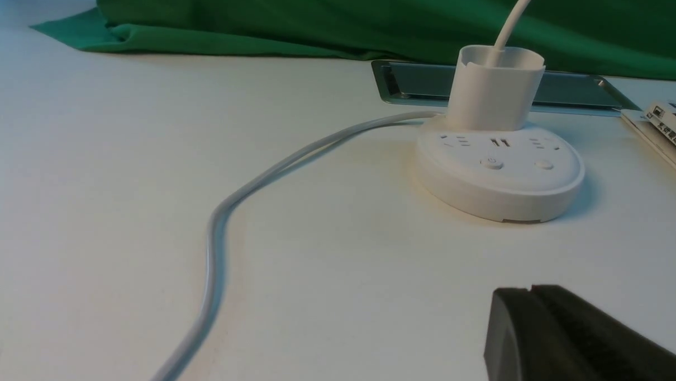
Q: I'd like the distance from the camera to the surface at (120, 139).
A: 422 mm, roughly.
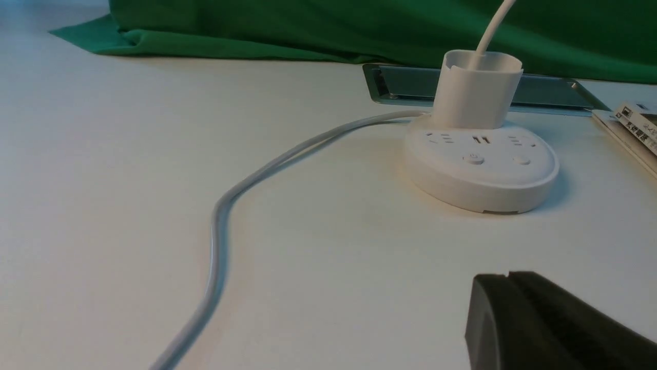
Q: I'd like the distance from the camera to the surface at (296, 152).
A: 418 mm, roughly.
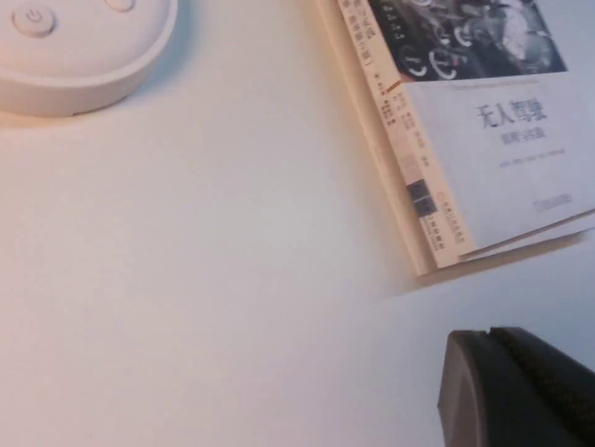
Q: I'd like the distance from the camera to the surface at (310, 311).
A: 306 mm, roughly.
